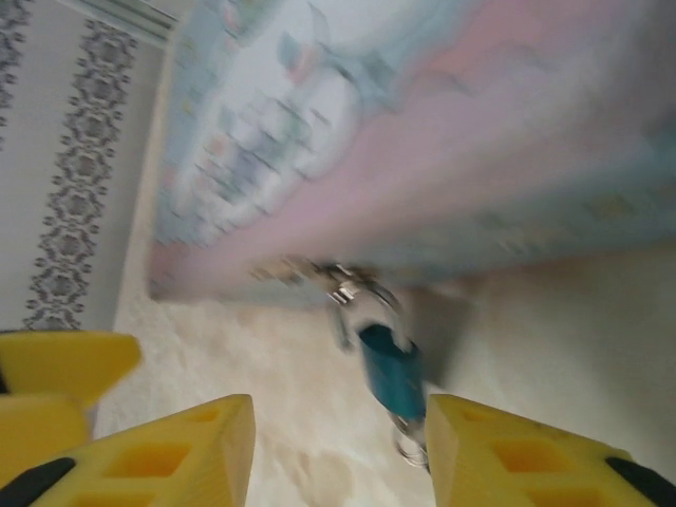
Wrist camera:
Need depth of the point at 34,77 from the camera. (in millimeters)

The depth is 573 mm.

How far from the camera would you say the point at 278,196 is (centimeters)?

I'd say 8.9 cm.

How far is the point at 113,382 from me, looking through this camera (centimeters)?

About 19.8 cm.

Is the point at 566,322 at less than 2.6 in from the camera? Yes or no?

no

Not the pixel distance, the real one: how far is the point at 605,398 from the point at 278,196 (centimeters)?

About 9.1 cm.

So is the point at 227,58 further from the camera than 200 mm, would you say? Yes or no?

no

